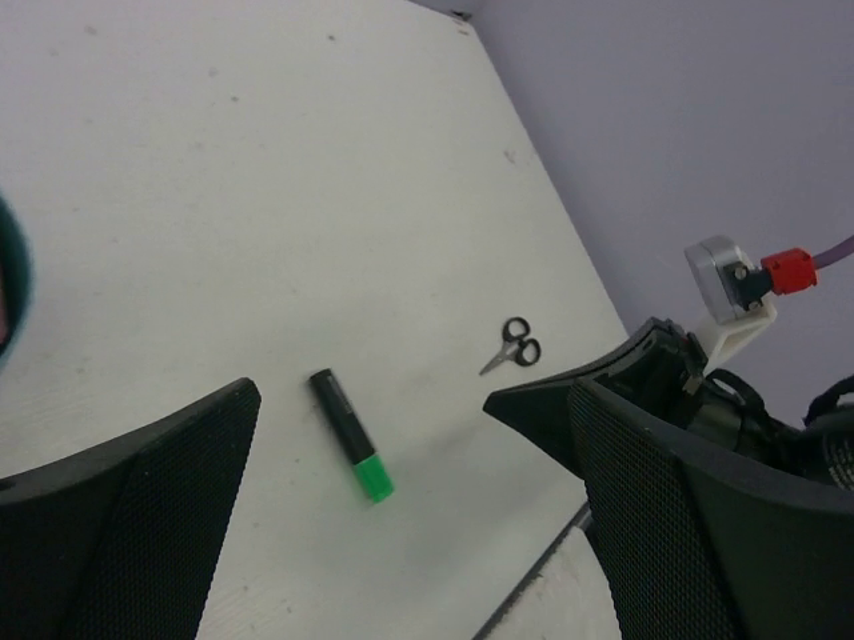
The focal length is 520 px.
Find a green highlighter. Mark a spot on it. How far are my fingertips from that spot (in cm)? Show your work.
Where the fingertips would meet: pixel (406, 410), depth ≈ 14.8 cm
Green highlighter: pixel (356, 446), depth ≈ 38.4 cm
Ahead = object depth - fingertip depth = 38.4 - 14.8 = 23.6 cm
Right of the fingertips ≈ -5.0 cm
Down from the fingertips ≈ 6.6 cm
Distance = √(ahead² + right² + down²) = √(23.6² + (-5.0)² + 6.6²) = 25.0 cm
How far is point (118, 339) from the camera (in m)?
0.31
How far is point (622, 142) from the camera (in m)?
0.80
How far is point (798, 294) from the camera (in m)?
0.71
